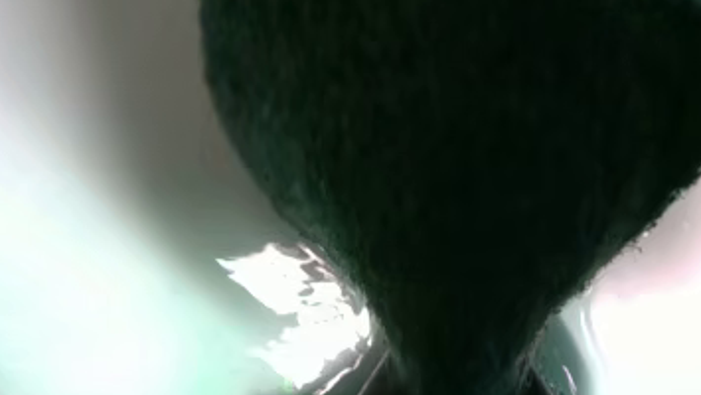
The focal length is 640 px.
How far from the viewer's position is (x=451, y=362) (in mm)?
78

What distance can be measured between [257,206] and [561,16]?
0.180 ft

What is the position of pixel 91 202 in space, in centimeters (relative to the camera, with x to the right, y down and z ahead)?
(-3.8, 0.0, 10.5)

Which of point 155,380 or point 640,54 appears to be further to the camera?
point 155,380

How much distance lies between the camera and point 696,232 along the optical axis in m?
0.104

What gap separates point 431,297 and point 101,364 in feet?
0.216

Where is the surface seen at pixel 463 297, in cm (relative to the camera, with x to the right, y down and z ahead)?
(1.4, 1.2, 7.9)

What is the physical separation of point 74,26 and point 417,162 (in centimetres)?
5.1

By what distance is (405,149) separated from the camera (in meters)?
0.079

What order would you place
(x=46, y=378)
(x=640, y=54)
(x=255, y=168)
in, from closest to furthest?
(x=640, y=54), (x=255, y=168), (x=46, y=378)

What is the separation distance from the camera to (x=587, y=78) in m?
0.075

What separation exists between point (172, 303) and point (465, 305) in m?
0.055

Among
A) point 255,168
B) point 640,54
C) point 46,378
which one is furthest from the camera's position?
point 46,378

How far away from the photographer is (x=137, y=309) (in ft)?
0.372

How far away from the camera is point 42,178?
0.102m

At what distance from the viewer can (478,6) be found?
7.3cm

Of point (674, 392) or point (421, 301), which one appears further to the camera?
point (674, 392)

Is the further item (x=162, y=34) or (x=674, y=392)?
(x=674, y=392)

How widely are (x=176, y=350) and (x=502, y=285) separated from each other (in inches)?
2.49

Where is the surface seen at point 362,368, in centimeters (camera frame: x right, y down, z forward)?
(0.3, 2.9, 11.5)

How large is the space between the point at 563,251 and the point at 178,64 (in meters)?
0.060

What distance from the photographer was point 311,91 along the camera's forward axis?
8.3 cm

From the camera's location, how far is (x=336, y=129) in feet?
0.271
